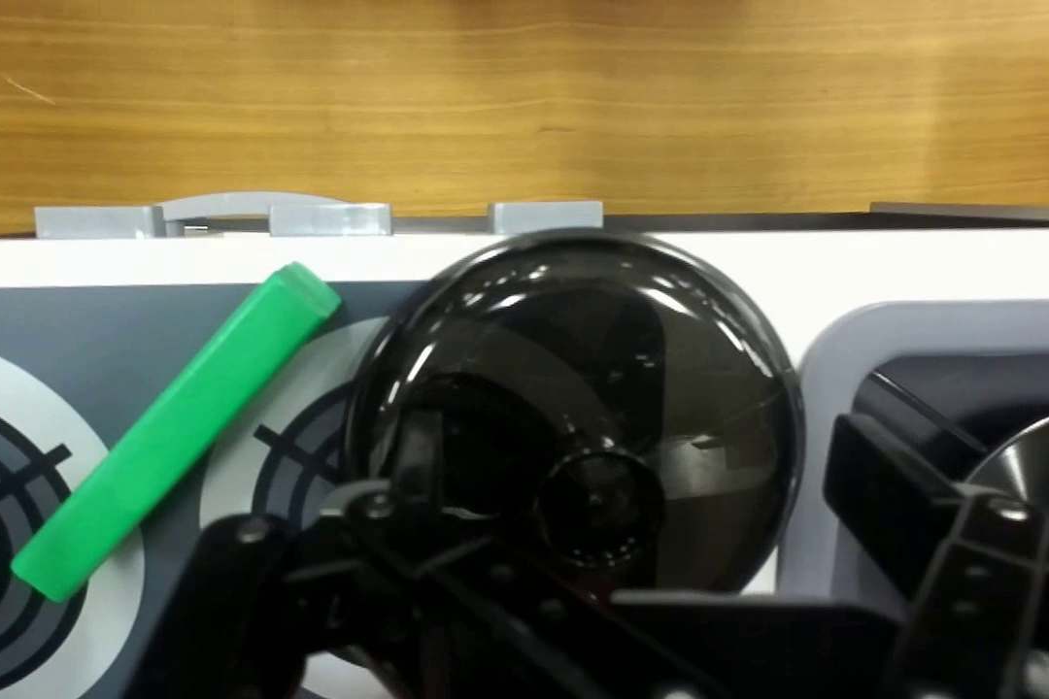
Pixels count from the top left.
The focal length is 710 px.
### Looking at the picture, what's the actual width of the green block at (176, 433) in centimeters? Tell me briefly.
Around 1.6 centimetres across.

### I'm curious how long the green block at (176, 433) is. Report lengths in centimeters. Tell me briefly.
9.5 centimetres end to end.

